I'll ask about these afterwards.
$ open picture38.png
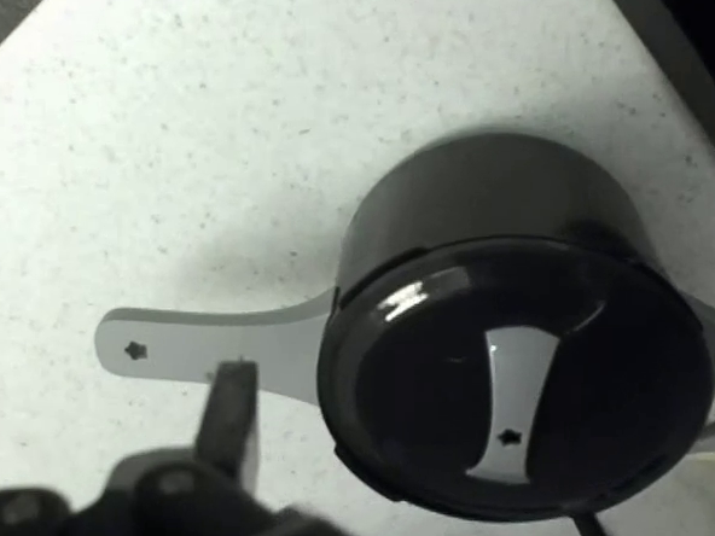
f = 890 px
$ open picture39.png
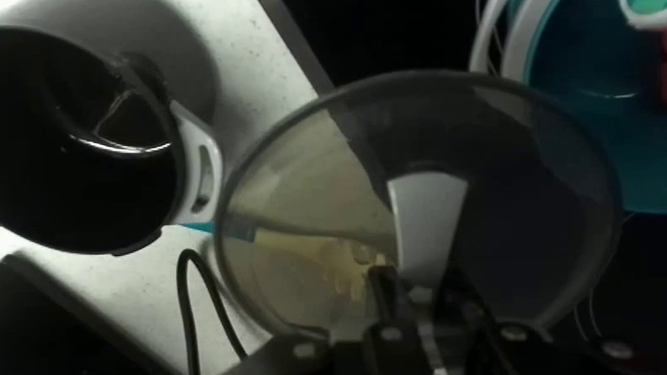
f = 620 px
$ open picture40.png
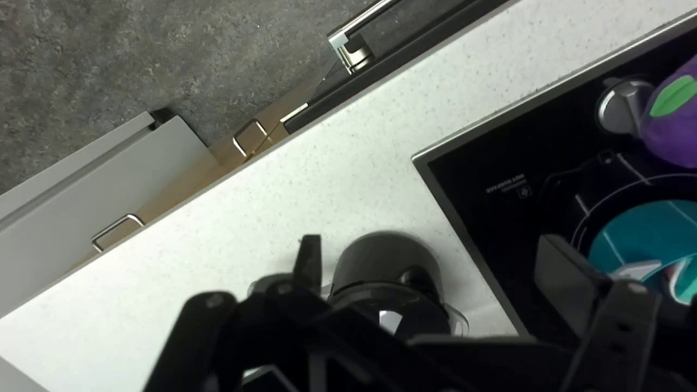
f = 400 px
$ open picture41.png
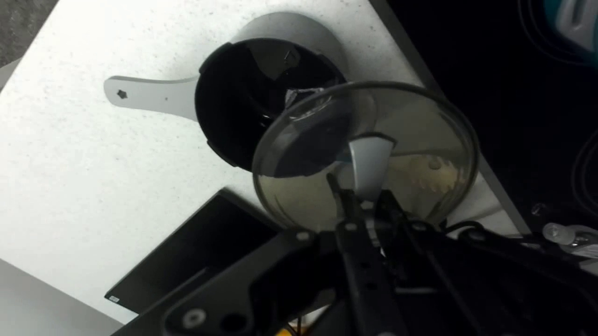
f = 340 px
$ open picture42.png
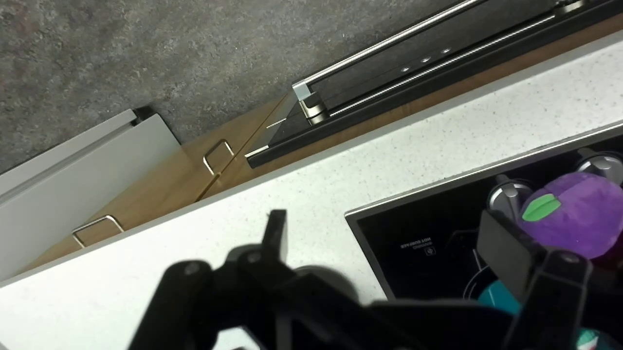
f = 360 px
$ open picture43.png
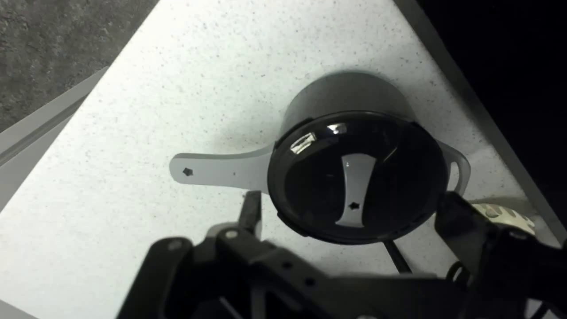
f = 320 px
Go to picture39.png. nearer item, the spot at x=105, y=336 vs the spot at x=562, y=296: the spot at x=562, y=296
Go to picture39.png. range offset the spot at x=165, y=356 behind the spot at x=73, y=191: 145 mm
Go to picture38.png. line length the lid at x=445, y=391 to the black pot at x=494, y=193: 58 mm
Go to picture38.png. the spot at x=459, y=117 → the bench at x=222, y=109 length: 82 mm
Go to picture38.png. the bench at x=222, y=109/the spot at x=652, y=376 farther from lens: the bench at x=222, y=109
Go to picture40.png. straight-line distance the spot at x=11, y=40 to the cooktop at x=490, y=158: 1642 mm
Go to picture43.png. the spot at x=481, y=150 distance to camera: 279 mm
